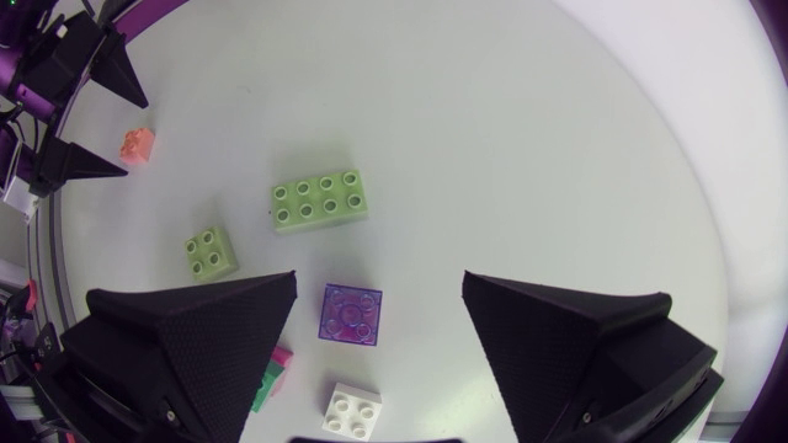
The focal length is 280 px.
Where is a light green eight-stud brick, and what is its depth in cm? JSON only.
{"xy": [319, 201], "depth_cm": 18.1}
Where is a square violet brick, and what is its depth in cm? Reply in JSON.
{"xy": [351, 313], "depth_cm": 14.0}
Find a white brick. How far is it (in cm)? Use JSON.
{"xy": [351, 407], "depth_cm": 13.9}
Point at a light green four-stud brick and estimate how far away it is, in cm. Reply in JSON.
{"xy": [212, 251], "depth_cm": 16.4}
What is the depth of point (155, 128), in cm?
21.4
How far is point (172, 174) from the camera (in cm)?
20.0
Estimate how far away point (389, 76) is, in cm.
24.4
